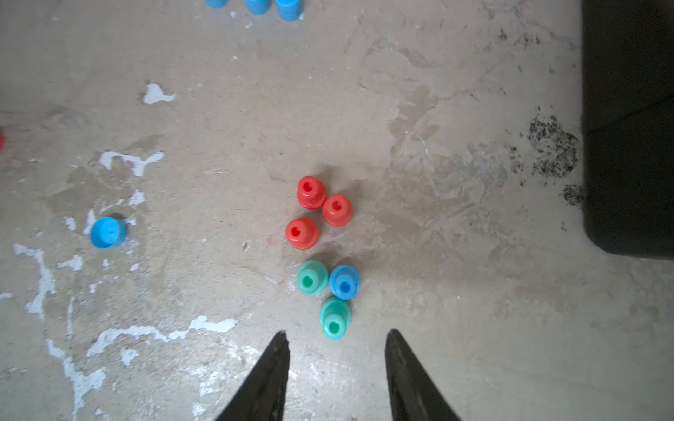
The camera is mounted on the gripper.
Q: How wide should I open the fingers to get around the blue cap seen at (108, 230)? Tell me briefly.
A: Close to 3.0 centimetres.
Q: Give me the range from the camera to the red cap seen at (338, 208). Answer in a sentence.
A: I'd estimate 18.8 centimetres.
